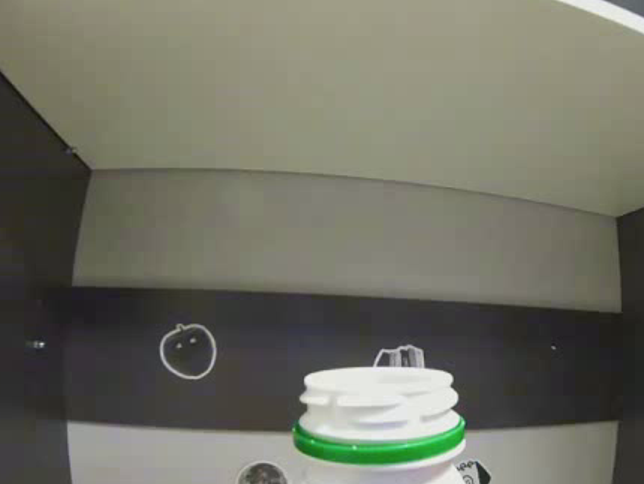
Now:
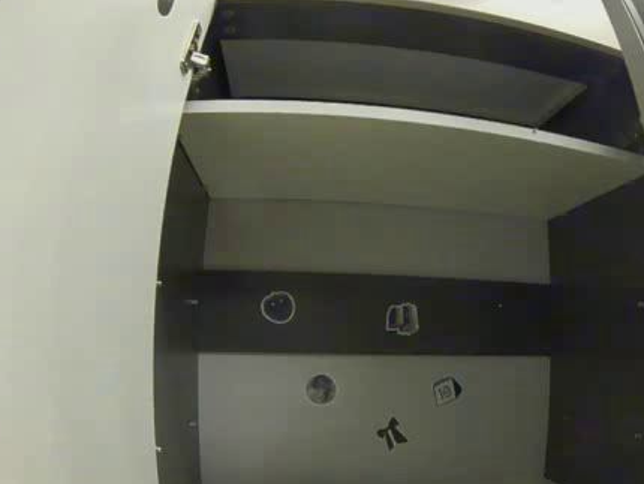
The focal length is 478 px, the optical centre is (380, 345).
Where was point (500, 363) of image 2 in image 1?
[545, 437]
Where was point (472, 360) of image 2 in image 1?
[508, 435]
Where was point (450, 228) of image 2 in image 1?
[479, 220]
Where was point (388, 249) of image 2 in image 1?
[379, 252]
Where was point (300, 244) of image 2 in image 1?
[229, 242]
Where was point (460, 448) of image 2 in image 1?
out of view
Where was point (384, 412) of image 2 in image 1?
out of view
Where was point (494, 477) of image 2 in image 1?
out of view
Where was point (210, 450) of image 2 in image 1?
out of view
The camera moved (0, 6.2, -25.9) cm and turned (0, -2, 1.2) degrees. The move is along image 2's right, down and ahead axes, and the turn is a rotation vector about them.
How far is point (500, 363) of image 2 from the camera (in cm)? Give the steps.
In image 1: (545, 437)
Lens distortion: too large to triangulate
Depth by eye ≈ 66.0 cm
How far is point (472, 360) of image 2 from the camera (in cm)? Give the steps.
In image 1: (508, 435)
Lens distortion: too large to triangulate
Depth by eye ≈ 65.2 cm
